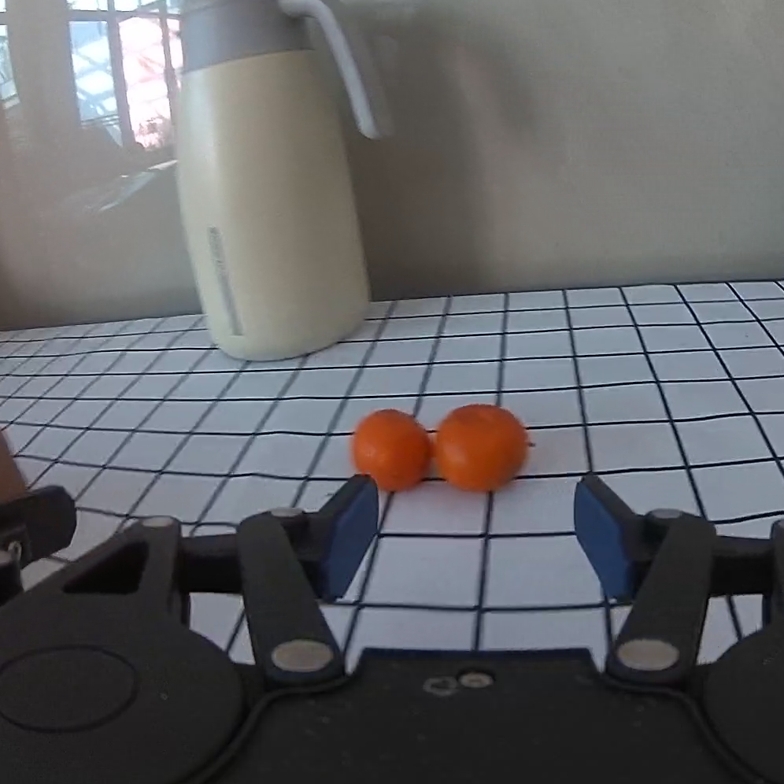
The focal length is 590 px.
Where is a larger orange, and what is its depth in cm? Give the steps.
Pixel: (480, 441)
Edge pixels: (434, 448), (527, 448)
Span in pixels = 527 - 434 = 93 px
Real span ≈ 4.2 cm
Depth = focal length · real span / span in pixels = 590 · 4.2 / 93 = 26.6 cm
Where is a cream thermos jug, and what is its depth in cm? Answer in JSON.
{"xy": [270, 221], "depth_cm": 37.6}
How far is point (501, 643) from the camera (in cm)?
19.2
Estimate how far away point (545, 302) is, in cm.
46.8
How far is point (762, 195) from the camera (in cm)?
47.1
